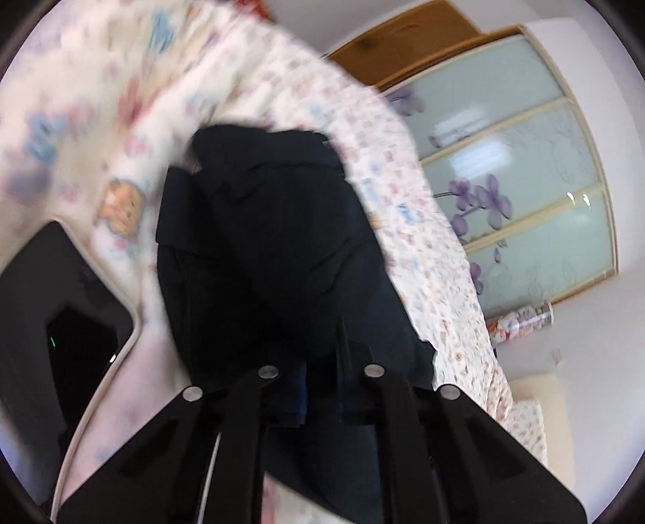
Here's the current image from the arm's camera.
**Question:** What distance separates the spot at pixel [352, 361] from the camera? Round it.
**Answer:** 9cm

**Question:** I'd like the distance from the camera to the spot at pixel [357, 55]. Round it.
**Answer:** 209cm

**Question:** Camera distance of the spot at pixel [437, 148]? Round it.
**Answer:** 182cm

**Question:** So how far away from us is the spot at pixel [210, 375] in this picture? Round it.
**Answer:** 10cm

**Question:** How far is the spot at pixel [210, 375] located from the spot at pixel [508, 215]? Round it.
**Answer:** 237cm

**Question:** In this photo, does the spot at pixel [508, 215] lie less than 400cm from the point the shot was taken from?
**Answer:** yes

